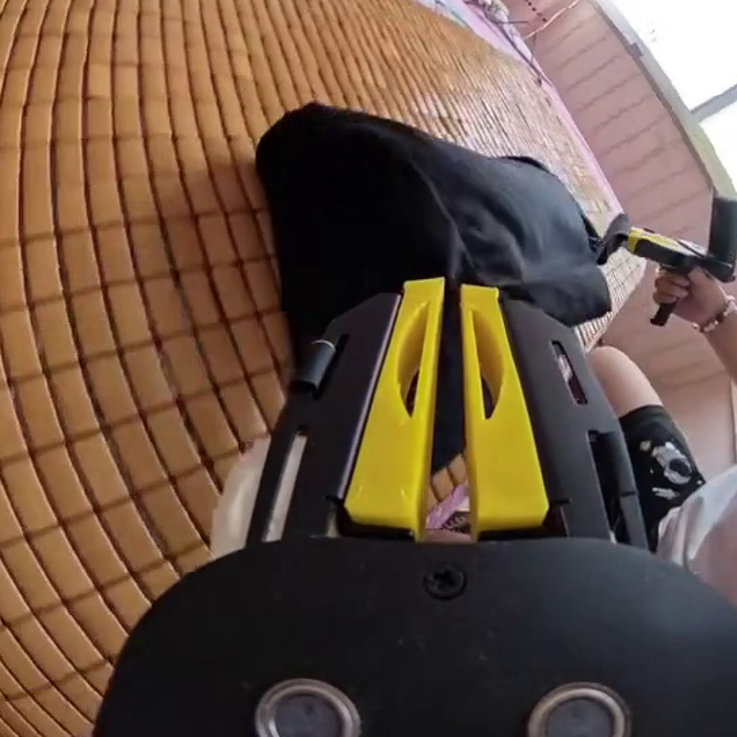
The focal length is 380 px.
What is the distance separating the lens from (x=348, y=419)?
83mm

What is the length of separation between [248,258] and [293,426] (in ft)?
0.820

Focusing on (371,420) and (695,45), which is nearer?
(371,420)

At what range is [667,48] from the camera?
1.084 meters

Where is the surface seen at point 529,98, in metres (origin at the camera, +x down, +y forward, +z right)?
(-0.797, 0.871, 0.452)

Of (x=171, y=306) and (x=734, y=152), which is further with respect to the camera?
(x=734, y=152)

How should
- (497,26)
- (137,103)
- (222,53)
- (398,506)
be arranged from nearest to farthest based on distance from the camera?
(398,506) < (137,103) < (222,53) < (497,26)

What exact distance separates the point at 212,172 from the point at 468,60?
30.80 inches

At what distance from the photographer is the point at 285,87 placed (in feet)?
1.182

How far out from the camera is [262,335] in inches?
11.63

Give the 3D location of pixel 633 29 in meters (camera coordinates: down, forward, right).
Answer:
(-1.765, 1.129, 1.334)

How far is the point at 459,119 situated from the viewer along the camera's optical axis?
572mm

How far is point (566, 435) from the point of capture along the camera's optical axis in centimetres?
7.2

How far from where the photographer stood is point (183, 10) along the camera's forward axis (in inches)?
11.35

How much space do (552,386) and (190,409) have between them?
0.236 meters

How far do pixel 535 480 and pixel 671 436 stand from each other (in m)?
0.622

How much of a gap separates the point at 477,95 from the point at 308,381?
847 mm

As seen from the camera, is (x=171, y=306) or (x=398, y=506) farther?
(x=171, y=306)

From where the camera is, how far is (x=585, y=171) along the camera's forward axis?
0.987m

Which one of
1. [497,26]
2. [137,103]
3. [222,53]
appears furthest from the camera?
[497,26]

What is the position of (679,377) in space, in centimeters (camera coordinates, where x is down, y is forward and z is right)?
(13.7, 168.0, 170.1)

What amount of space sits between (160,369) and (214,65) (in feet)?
1.024

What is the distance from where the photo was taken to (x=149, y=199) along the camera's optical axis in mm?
256
